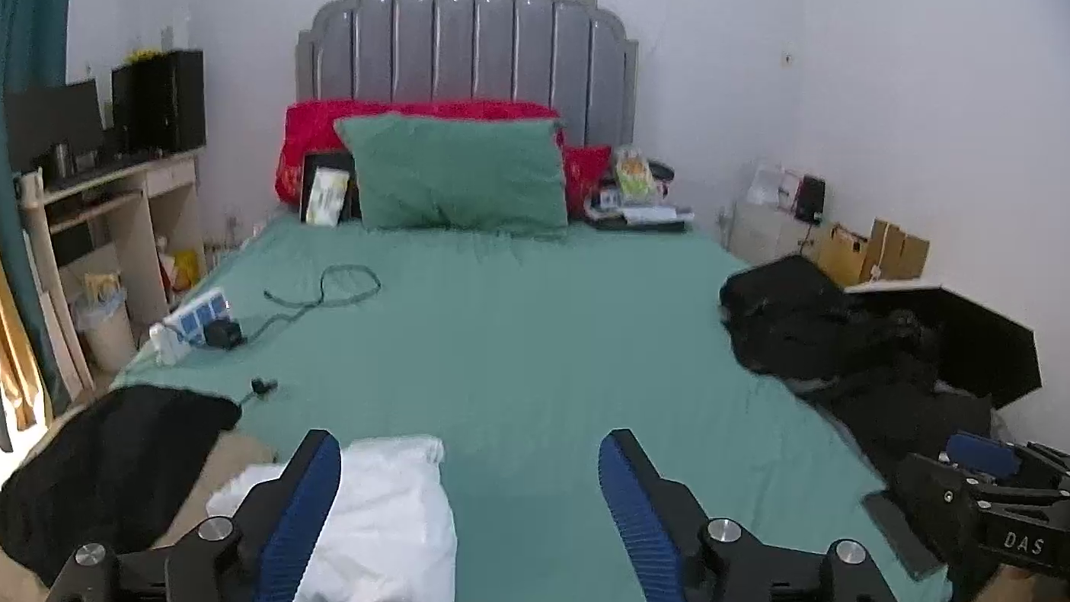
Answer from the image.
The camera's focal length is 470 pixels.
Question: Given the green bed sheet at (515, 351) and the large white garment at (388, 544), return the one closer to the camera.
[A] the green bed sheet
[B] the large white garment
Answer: [B] the large white garment

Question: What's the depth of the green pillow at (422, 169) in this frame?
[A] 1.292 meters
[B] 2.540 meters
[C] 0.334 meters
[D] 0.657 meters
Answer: [A] 1.292 meters

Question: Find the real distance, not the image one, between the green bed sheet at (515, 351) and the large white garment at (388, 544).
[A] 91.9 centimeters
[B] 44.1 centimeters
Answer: [B] 44.1 centimeters

